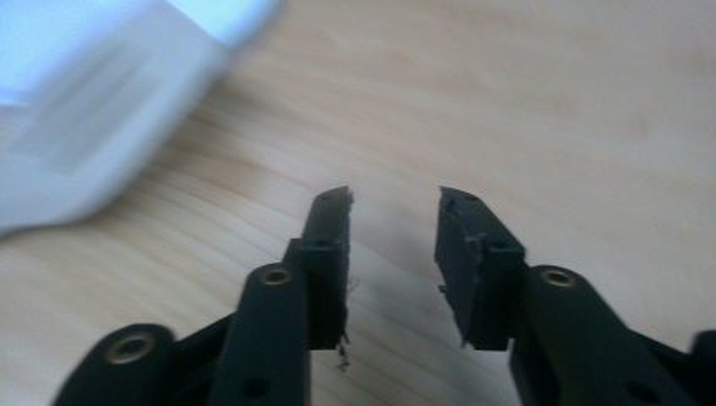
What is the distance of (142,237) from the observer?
5.72 inches

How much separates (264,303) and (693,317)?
0.153 m

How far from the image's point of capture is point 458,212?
0.088 m

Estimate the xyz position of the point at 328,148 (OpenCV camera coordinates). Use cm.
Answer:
(-1.4, -2.5, 17.2)

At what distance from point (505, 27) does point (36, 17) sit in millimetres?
279

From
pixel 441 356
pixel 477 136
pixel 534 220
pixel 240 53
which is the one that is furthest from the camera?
pixel 240 53

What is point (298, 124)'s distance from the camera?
0.180m

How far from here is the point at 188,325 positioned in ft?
0.416

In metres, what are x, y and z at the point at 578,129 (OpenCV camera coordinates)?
(0.110, -0.036, 0.181)

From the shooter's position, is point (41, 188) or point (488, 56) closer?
point (41, 188)

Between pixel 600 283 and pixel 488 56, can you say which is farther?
pixel 488 56

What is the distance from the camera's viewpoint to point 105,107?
17.5 centimetres

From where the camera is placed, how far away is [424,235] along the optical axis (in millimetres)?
147

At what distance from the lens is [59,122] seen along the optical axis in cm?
17.7

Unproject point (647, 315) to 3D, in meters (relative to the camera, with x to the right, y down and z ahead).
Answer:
(0.104, 0.040, 0.131)

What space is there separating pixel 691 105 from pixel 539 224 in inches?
4.85

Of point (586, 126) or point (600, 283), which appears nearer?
point (600, 283)

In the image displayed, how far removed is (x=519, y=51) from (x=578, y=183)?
9.6 centimetres

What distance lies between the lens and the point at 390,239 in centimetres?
14.6

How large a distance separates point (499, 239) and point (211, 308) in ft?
0.336

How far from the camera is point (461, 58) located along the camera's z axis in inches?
8.30

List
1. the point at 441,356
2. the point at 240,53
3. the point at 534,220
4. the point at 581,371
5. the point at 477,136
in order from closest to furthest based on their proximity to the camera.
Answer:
the point at 581,371, the point at 441,356, the point at 534,220, the point at 477,136, the point at 240,53

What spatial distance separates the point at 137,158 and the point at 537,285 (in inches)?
6.70
